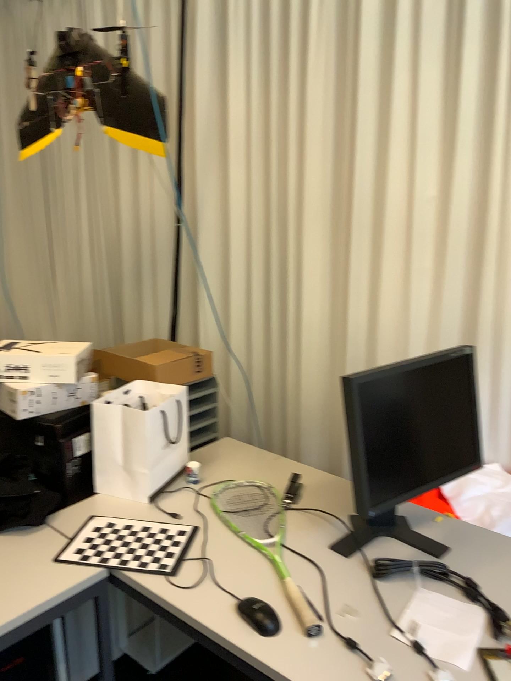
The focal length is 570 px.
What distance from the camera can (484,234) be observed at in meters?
1.77

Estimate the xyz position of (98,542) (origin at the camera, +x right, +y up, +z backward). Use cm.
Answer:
(-41, -56, -150)

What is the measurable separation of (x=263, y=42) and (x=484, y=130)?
897 millimetres

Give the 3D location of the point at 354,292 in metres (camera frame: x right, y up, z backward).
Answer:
(0.36, 0.15, -2.04)

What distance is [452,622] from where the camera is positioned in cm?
124

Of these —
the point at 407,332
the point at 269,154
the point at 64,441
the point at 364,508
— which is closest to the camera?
the point at 364,508

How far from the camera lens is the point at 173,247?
2.57 m

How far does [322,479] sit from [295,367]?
511 mm

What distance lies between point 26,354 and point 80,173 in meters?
1.43

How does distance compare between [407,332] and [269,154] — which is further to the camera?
[269,154]

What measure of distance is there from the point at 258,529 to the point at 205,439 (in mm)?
649

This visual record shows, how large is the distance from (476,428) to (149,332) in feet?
5.06

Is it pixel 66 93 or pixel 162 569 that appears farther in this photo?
pixel 66 93

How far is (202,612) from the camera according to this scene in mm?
1250

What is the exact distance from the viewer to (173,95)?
7.89ft

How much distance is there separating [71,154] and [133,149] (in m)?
1.24

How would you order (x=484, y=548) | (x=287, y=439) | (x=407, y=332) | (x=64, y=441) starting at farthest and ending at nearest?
(x=287, y=439) → (x=407, y=332) → (x=64, y=441) → (x=484, y=548)

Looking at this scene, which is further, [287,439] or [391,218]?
[287,439]

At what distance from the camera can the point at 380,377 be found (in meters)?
1.41

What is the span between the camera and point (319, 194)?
205cm

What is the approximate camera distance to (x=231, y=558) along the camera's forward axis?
4.78ft

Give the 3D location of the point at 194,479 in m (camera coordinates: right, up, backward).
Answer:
(-0.20, -0.49, -1.89)

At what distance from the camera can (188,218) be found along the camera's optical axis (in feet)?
8.02
